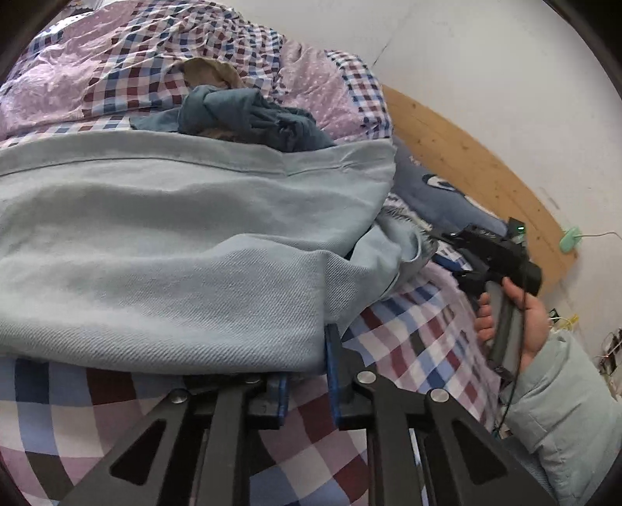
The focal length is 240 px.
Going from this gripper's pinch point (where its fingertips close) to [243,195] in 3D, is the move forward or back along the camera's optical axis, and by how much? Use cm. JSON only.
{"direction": "forward", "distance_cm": 5.8}

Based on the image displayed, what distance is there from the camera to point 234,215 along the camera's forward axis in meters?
0.181

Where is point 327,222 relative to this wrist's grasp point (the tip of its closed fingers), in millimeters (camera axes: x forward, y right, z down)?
(95, 21, -80)

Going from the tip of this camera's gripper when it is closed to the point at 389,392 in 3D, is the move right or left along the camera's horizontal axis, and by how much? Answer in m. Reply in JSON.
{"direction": "right", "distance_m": 0.027}

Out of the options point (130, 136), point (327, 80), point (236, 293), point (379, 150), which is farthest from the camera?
point (327, 80)

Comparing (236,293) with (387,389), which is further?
(236,293)

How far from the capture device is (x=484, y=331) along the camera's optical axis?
0.223 meters

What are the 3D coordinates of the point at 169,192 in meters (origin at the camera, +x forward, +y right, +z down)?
(0.152, -0.103, -0.058)

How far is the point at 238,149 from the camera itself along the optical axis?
9.84 inches

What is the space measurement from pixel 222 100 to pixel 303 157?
14.0 cm

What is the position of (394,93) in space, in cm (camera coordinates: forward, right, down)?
(96.9, 47.8, -95.2)

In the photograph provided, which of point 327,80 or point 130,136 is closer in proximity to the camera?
point 130,136

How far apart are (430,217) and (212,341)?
72.5cm

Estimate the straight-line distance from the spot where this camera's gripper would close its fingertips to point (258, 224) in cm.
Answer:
10.1

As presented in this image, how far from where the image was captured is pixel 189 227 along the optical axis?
15.8 centimetres

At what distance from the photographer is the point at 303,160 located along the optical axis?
296mm

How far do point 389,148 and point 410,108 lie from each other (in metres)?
0.942

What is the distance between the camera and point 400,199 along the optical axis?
2.348ft

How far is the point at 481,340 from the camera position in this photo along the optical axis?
225 millimetres

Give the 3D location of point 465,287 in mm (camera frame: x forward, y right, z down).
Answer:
(314, 250, 28)

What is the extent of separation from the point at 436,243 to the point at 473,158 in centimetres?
82.3

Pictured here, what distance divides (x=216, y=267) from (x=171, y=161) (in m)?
0.181

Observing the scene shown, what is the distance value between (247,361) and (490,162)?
1.110 m

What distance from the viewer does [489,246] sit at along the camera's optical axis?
235mm

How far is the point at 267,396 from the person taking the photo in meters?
0.073

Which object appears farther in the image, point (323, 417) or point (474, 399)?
point (474, 399)

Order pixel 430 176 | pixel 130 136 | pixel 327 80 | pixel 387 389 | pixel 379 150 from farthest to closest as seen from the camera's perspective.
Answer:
pixel 430 176 → pixel 327 80 → pixel 379 150 → pixel 130 136 → pixel 387 389
